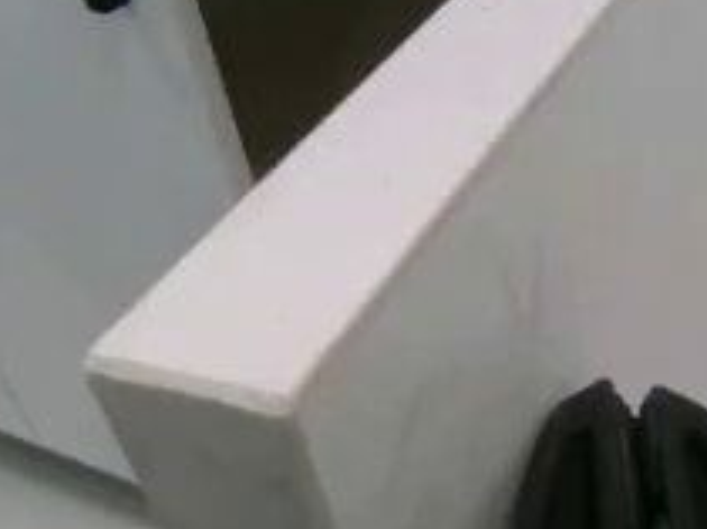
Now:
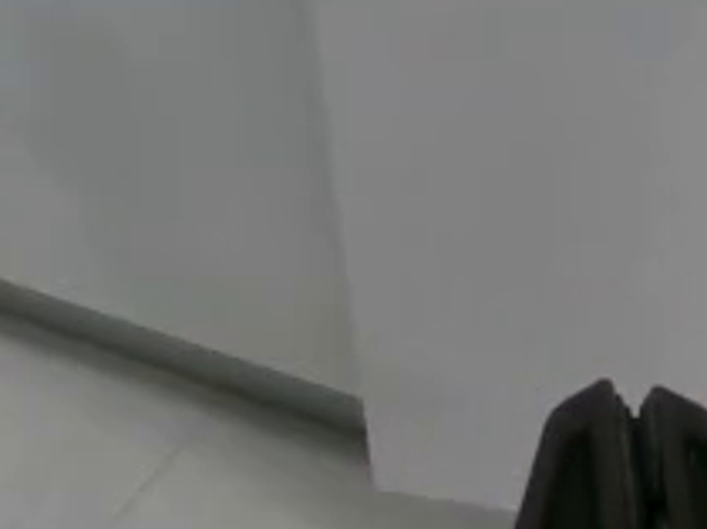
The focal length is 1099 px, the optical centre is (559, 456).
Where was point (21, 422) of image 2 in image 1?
out of view
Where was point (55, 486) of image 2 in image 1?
out of view
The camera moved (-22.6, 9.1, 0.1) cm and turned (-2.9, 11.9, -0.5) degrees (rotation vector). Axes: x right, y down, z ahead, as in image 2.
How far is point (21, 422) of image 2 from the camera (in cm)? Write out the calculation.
In image 1: out of view, so can't triangulate
Depth ≈ 97.2 cm
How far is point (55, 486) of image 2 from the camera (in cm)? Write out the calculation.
In image 1: out of view, so can't triangulate
Depth ≈ 92.6 cm
